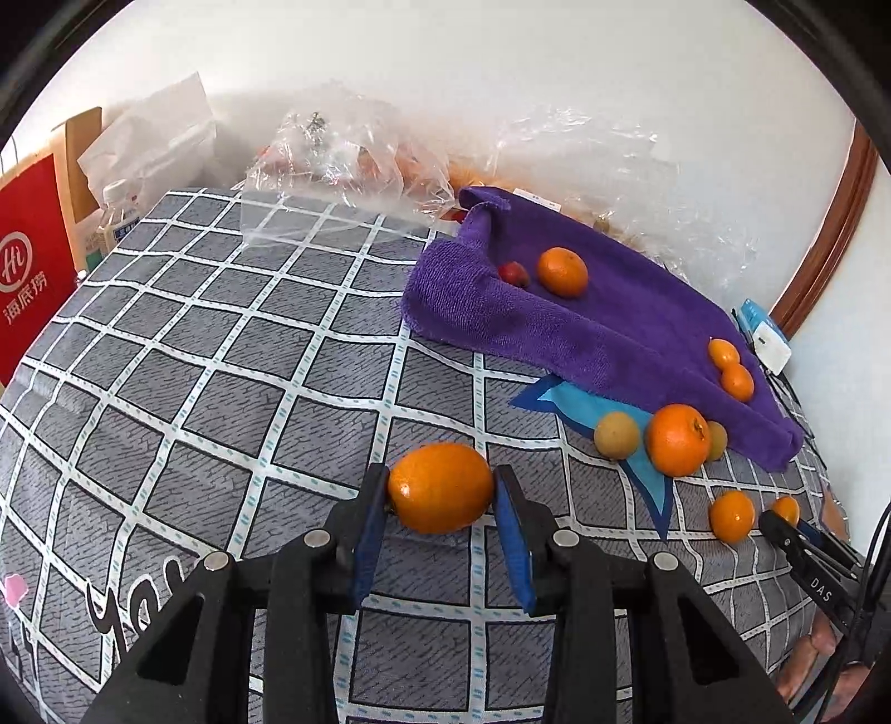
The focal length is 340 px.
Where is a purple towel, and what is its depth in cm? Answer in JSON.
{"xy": [613, 312], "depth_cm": 25.9}
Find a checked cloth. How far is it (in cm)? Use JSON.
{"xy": [223, 346], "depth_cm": 14.0}
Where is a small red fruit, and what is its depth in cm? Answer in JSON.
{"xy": [514, 273], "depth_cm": 21.2}
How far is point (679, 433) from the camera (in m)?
0.149
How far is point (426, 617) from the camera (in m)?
0.093
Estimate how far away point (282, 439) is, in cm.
12.2
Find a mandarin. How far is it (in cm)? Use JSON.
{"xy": [563, 272], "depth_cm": 22.7}
